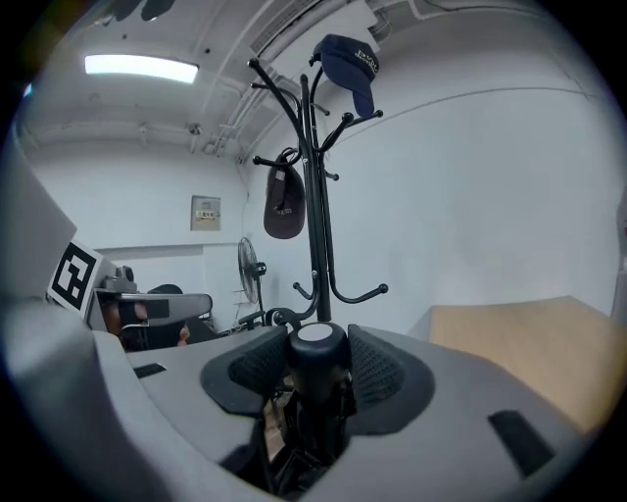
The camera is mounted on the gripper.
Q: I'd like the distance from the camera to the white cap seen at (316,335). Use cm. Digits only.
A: 9.7
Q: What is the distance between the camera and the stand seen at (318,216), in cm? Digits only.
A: 31.0
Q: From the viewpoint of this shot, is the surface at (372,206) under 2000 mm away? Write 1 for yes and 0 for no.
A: 1
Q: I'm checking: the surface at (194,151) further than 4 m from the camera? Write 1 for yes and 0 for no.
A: 0
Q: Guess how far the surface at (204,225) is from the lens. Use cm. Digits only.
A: 196.0
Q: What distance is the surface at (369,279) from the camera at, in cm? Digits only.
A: 108.1
